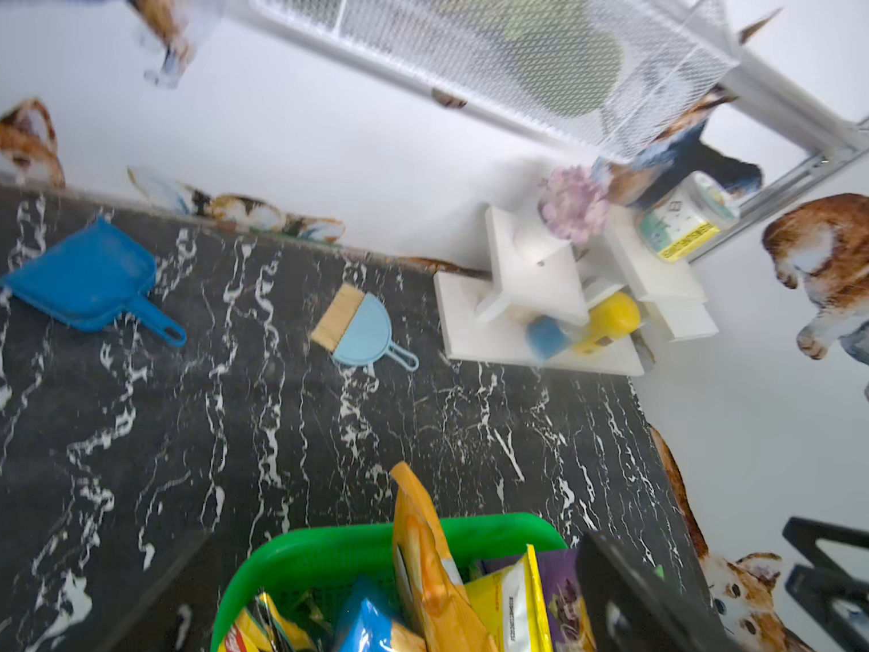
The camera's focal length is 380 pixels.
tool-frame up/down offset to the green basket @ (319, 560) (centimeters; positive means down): +24.9
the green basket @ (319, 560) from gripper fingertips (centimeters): 30.9
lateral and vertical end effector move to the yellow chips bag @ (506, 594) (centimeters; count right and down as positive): [+7.9, +20.3]
